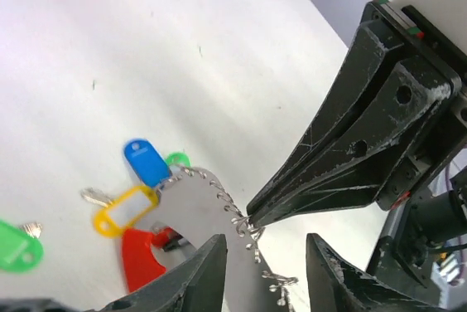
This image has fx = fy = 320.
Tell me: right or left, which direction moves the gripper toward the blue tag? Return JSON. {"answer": "left"}
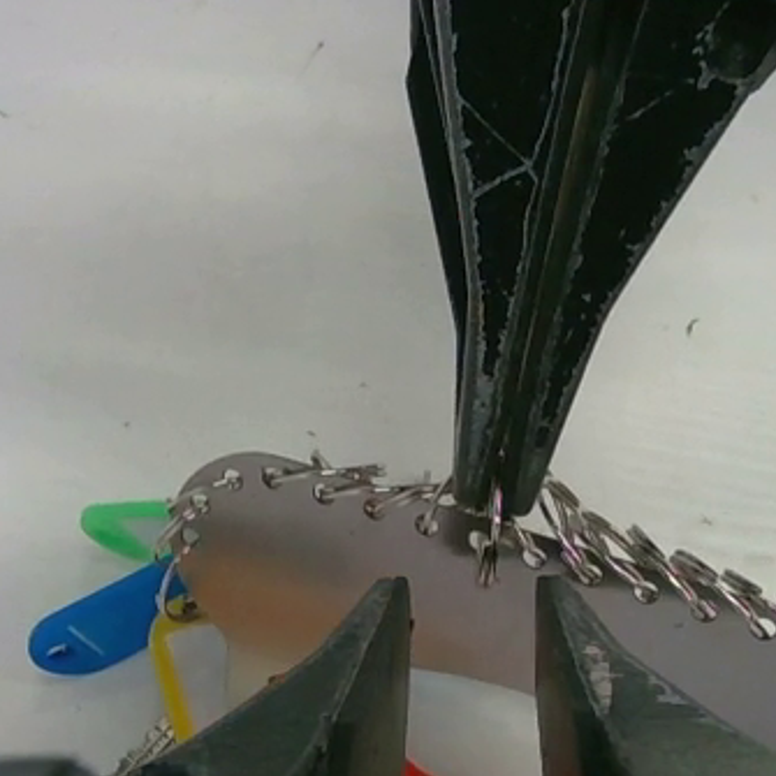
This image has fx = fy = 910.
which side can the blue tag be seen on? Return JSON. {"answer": "left"}
